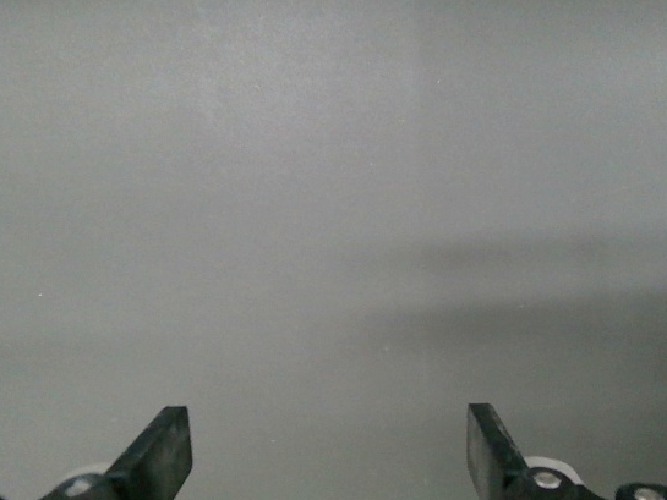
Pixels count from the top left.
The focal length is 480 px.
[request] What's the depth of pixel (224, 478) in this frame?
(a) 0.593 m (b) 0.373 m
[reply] a
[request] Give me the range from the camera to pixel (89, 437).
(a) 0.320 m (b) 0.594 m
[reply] b
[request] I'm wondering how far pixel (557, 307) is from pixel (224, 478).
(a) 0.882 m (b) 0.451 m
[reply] b
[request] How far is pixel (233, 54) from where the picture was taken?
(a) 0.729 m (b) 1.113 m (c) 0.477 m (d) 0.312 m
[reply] c
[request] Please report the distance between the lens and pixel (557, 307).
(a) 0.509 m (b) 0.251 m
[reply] a
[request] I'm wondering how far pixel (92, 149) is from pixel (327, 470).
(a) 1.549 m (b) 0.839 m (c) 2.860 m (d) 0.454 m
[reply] d
